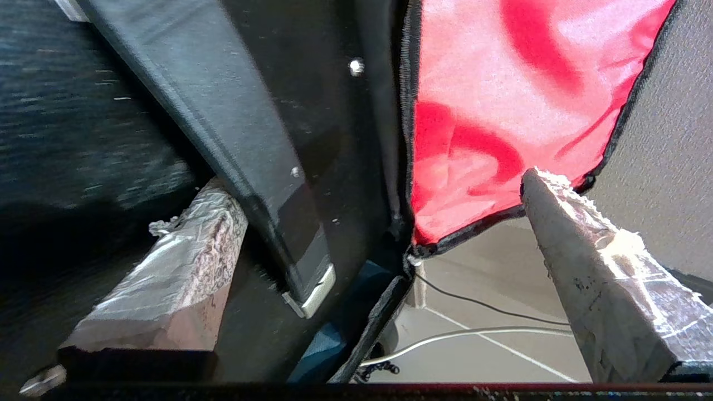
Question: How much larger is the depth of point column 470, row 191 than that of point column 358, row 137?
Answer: about 3.4 in

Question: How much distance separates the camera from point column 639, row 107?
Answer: about 11.3 in

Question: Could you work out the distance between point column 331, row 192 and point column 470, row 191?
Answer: about 5.1 in

